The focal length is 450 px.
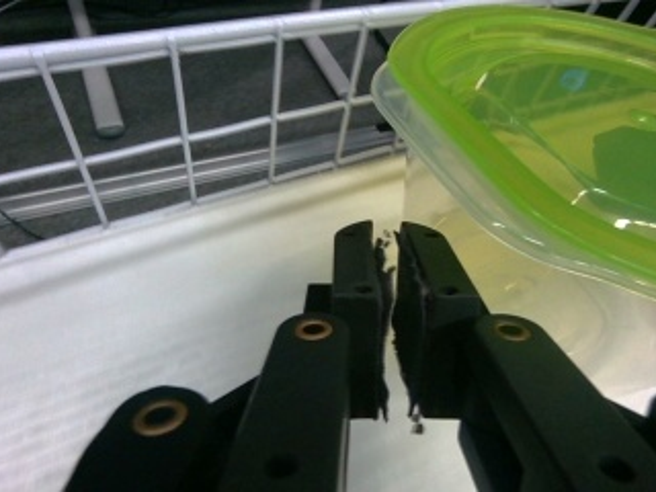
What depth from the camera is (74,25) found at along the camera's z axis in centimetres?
138.4

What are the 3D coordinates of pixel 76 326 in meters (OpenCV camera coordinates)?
(-0.062, 0.020, 0.111)

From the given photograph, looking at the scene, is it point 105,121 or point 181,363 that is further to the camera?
point 105,121

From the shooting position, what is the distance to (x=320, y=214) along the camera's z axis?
143 mm

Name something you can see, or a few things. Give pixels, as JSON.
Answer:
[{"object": "tub", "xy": [566, 193]}]

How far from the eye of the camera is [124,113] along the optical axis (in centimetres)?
134.3

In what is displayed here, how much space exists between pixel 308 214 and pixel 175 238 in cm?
4.0

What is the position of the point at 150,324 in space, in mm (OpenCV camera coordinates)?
(-45, 20, 115)

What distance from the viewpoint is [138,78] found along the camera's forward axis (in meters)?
1.44

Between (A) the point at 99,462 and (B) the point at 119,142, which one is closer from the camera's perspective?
(A) the point at 99,462

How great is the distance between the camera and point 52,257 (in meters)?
0.12

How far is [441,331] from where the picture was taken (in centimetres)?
7.6

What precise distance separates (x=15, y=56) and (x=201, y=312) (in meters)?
0.07

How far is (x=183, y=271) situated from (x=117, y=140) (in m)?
1.32

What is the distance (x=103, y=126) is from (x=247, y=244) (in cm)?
131.0

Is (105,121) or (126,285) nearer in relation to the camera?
(126,285)

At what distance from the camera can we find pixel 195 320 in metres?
0.12

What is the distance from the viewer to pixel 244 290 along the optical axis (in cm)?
12.6
